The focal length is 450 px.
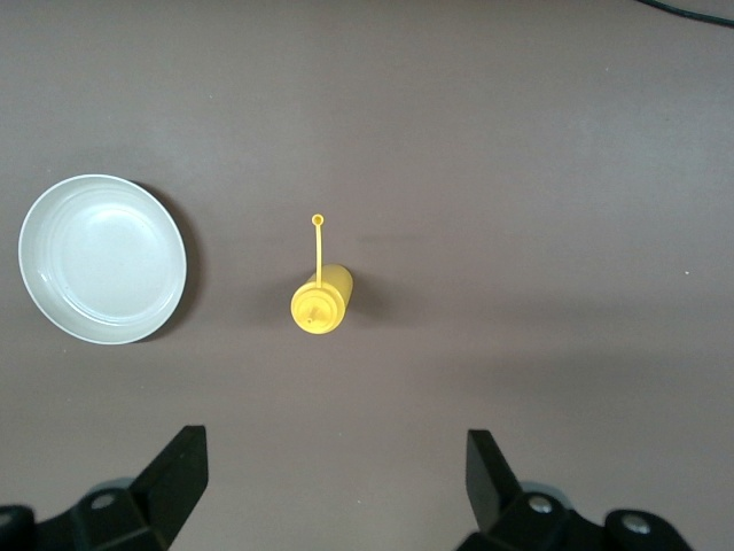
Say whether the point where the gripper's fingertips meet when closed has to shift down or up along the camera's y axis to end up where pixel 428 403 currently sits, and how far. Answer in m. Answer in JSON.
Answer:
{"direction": "down", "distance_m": 0.095}

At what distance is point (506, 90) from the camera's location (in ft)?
1.603

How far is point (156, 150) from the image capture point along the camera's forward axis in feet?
1.681

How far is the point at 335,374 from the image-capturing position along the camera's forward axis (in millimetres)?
546

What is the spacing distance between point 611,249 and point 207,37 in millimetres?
519

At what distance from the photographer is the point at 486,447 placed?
13.2cm

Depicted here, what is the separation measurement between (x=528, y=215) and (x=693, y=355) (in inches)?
10.38

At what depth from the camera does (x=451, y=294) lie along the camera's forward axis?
0.525 m

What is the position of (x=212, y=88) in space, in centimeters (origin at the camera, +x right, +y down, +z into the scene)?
(-17.8, -21.4, 49.9)

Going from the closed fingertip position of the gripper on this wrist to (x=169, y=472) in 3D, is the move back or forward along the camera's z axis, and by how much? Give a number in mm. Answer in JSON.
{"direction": "back", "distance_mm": 42}

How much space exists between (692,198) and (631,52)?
6.93 inches

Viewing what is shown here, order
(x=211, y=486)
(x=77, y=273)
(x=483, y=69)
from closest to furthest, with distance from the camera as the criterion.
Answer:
(x=483, y=69)
(x=77, y=273)
(x=211, y=486)

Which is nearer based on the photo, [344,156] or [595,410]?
[344,156]

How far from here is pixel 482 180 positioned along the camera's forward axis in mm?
504

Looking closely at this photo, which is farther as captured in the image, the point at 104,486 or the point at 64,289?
the point at 104,486

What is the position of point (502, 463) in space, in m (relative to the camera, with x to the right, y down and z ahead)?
(0.038, 0.053, 0.125)

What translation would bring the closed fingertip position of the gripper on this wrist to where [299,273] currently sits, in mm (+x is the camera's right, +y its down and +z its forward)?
(-73, -65, 365)

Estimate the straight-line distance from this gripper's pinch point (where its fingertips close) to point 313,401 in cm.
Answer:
40.5

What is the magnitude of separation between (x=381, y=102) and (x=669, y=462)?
1.837ft

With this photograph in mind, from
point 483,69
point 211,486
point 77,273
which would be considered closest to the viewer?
point 483,69

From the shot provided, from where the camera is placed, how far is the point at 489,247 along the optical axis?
1.688 feet

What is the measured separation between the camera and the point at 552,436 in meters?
0.548

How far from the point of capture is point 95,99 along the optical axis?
50.6cm

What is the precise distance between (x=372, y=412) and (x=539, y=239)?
290mm

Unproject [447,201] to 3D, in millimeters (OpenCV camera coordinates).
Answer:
(89, -87, 509)

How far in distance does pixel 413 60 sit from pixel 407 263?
226 millimetres
